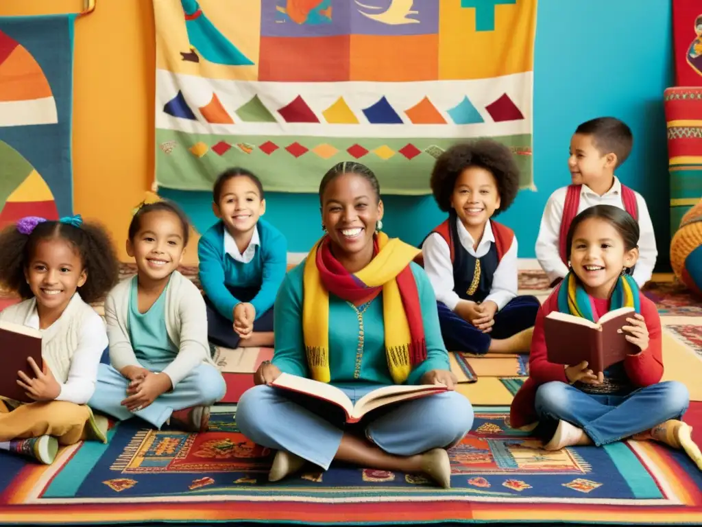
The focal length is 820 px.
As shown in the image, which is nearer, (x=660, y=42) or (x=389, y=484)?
(x=389, y=484)

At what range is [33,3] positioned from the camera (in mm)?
4312

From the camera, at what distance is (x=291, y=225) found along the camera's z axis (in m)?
4.43

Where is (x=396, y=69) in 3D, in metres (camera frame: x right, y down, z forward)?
(0.23, -0.99, 4.21)

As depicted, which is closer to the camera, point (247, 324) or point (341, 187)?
point (341, 187)

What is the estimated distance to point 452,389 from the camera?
6.13 ft

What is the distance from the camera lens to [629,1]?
422 centimetres

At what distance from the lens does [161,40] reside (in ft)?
13.9

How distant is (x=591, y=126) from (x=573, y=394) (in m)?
1.64

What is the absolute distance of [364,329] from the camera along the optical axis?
6.58 ft

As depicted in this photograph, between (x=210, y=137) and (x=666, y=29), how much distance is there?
95.0 inches

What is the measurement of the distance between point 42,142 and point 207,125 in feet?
2.90

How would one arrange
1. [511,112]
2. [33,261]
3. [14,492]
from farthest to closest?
[511,112] > [33,261] > [14,492]

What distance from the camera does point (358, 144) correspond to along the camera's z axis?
14.0 feet

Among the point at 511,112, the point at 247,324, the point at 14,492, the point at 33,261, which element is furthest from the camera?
the point at 511,112

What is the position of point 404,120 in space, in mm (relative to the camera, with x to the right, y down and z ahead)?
(276, -733, 4227)

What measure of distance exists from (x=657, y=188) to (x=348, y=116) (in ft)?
5.48

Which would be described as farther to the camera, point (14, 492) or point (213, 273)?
point (213, 273)

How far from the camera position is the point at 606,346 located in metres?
1.93

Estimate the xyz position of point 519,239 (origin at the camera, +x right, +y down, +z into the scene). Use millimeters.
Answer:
(900, -126, 4391)

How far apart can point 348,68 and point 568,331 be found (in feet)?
8.63

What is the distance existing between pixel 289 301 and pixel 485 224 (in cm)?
131

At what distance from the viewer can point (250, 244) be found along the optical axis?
3137mm
